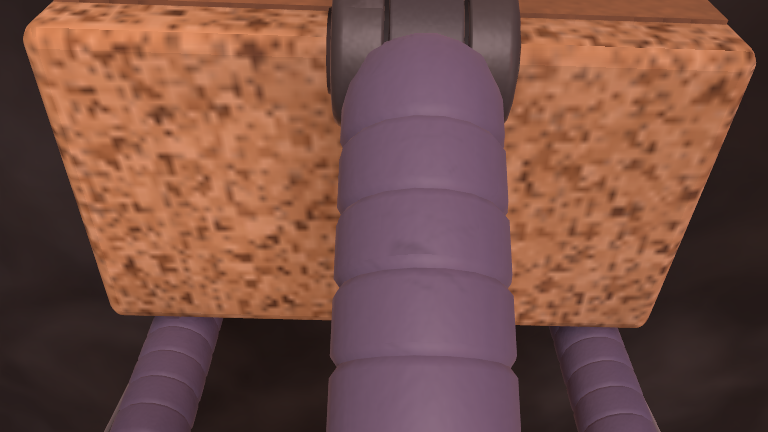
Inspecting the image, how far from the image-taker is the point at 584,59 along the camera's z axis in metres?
0.096

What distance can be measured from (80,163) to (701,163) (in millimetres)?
103

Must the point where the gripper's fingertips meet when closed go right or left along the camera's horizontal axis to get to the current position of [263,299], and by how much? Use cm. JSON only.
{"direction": "left", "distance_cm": 2.5}

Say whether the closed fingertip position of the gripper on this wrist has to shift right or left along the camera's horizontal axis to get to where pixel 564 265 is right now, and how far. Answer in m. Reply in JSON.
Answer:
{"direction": "right", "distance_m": 0.032}

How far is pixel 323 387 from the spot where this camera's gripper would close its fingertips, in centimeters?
11.4

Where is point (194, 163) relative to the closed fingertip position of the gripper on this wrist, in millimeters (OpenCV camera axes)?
(-33, -10, -23)

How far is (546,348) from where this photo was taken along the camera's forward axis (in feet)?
0.697

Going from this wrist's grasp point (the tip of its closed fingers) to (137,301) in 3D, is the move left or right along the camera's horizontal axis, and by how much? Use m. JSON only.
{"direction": "left", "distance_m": 0.050}

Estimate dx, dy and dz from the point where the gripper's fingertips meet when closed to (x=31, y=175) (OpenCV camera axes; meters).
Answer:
(-0.093, -0.011, 0.038)

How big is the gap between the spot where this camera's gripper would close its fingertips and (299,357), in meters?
0.101

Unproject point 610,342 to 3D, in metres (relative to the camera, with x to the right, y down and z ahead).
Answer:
(0.046, 0.026, 0.132)

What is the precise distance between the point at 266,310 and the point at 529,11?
0.074 m

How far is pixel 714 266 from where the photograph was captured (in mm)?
189

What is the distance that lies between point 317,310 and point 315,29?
5.7 centimetres

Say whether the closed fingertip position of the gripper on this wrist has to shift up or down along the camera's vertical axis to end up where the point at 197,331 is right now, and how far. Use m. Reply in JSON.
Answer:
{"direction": "down", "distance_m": 0.023}

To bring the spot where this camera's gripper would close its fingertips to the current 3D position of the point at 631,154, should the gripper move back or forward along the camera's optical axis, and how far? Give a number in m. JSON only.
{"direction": "back", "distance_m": 0.025}

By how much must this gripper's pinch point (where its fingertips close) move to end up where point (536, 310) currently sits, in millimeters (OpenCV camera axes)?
(29, 18, -1)

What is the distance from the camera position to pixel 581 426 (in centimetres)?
12.4

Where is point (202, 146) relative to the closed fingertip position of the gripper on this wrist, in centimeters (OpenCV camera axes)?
(-3.1, -1.2, -2.5)

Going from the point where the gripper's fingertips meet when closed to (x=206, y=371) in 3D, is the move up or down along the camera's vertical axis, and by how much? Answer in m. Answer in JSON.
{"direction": "down", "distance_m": 0.031}
